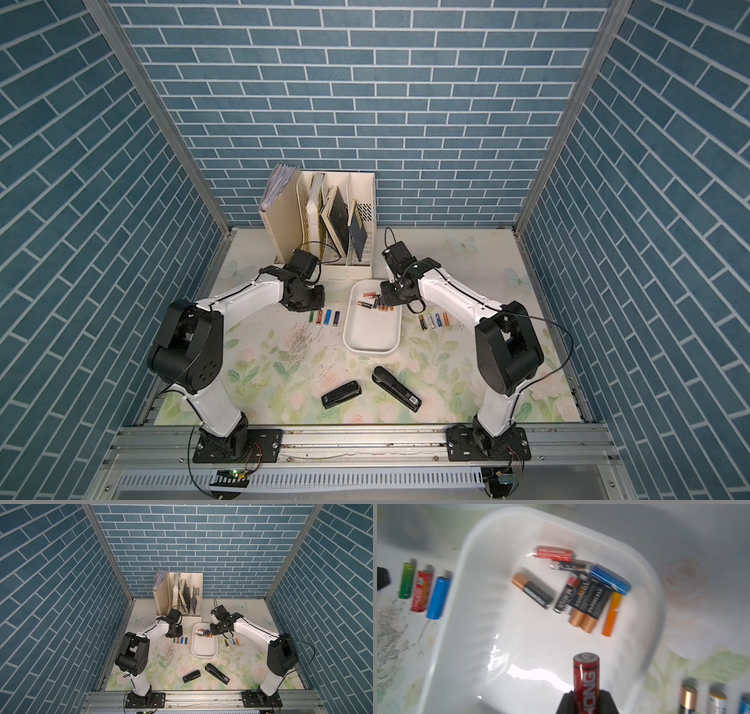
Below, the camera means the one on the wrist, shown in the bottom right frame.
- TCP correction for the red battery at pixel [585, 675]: 0.2 cm to the right, 2.0 cm up.
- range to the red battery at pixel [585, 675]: 8.3 cm.
